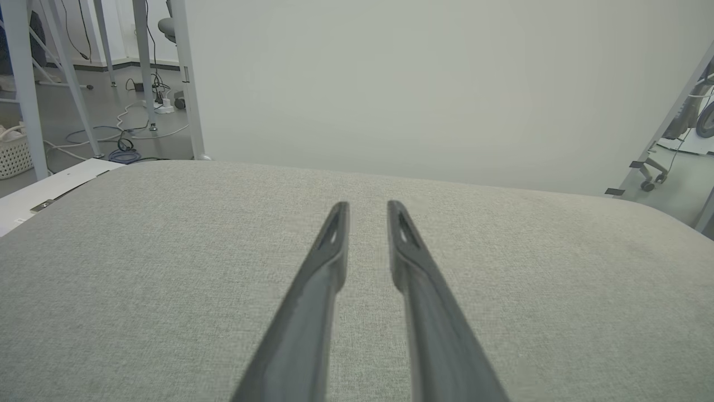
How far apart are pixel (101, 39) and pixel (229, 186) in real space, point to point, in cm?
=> 282.5 cm
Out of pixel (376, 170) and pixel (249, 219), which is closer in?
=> Pixel (249, 219)
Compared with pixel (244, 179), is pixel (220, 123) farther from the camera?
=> Yes
